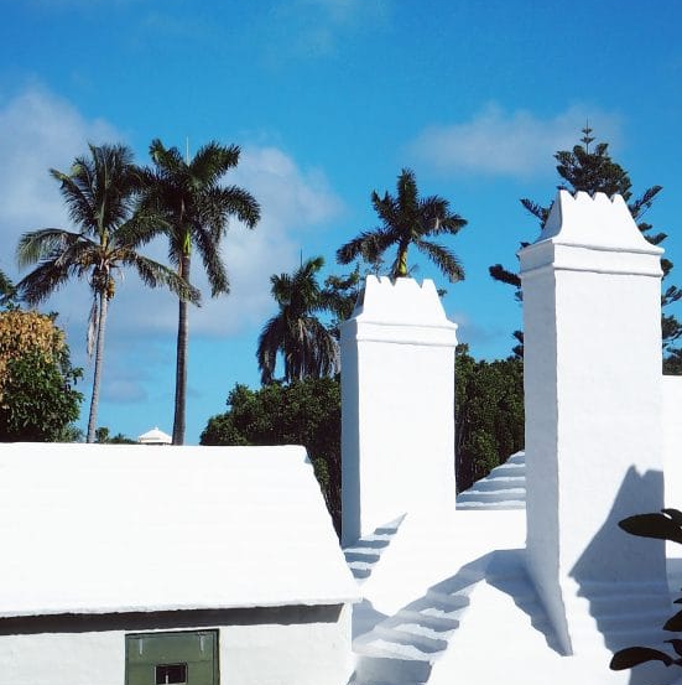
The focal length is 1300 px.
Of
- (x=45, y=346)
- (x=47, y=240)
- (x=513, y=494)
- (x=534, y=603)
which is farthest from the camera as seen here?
(x=47, y=240)

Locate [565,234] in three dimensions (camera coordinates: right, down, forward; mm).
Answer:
(2017, -972, 11667)

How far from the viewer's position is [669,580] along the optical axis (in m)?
11.9

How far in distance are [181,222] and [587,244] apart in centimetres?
3149

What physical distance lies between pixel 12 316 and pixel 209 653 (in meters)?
14.4

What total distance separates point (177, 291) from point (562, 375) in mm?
30353

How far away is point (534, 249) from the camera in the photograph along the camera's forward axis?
11.9m

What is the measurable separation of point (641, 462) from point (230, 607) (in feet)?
13.1

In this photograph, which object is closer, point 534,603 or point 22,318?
point 534,603

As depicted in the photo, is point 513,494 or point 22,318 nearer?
point 513,494

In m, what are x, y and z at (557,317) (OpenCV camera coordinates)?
(1.92, -0.22, 11.54)

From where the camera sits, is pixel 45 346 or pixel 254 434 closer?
pixel 45 346

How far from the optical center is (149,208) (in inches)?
1633

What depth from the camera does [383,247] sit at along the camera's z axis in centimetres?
4885

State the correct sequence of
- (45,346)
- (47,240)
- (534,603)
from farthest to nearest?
(47,240)
(45,346)
(534,603)

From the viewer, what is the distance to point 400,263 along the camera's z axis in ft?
158

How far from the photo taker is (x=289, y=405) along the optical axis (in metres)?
43.7

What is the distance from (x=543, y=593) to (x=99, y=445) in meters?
4.82

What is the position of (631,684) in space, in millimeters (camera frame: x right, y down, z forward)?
(2454, 2870, 11226)

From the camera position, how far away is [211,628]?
12356 millimetres

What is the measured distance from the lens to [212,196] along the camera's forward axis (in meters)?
42.1

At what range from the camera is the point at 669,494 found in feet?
42.3

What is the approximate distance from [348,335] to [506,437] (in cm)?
2515
